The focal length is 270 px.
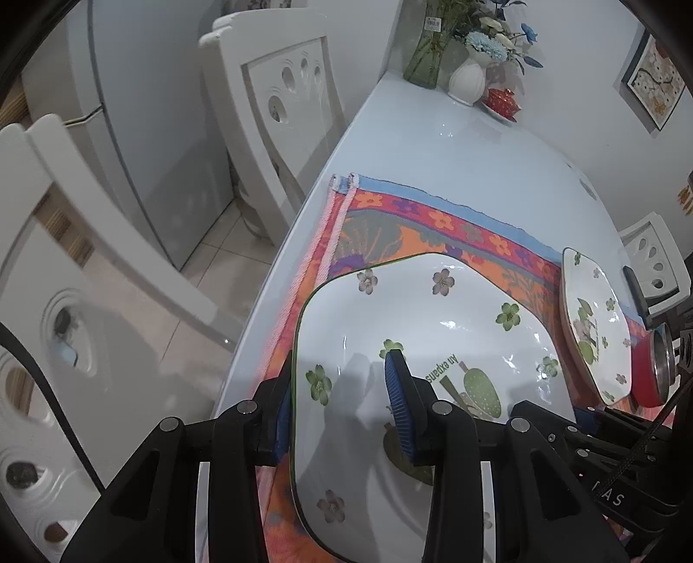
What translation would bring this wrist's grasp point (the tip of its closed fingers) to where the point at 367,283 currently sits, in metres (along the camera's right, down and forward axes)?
(0.013, -0.038, 0.007)

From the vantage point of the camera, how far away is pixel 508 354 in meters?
0.16

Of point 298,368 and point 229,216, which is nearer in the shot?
point 298,368

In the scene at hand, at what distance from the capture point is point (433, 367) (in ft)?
0.48

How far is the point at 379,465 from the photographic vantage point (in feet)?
0.35

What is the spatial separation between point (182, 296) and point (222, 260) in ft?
2.96

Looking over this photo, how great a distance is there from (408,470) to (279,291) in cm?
14.1

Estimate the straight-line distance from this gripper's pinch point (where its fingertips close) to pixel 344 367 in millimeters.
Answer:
9

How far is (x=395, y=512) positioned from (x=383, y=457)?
31 millimetres

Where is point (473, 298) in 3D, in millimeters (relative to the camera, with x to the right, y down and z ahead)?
(86, 6, 162)

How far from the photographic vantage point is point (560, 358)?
0.19 metres

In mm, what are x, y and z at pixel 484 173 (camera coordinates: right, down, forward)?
(208, -173, 328)

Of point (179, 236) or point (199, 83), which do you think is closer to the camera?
point (199, 83)

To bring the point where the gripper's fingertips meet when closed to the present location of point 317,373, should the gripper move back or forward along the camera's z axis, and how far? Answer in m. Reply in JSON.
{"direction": "back", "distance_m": 0.025}

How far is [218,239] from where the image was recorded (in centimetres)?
107.3

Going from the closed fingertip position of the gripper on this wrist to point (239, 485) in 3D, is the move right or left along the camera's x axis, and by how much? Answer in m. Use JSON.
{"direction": "left", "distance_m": 0.024}

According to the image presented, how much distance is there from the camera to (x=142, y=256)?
16.5 centimetres

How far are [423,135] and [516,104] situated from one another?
1.514 ft

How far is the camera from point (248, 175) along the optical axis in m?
0.27

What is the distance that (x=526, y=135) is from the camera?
1.799 ft

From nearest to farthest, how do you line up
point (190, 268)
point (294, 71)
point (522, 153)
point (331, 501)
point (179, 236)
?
point (331, 501) < point (294, 71) < point (522, 153) < point (179, 236) < point (190, 268)

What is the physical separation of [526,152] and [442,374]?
60.7 centimetres

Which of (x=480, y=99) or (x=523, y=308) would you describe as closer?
(x=523, y=308)

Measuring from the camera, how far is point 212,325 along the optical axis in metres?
0.25

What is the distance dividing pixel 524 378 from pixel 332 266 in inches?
6.43

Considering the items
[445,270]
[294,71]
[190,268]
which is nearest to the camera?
[445,270]

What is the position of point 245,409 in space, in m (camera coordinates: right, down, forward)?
(-0.031, 0.038, 0.074)
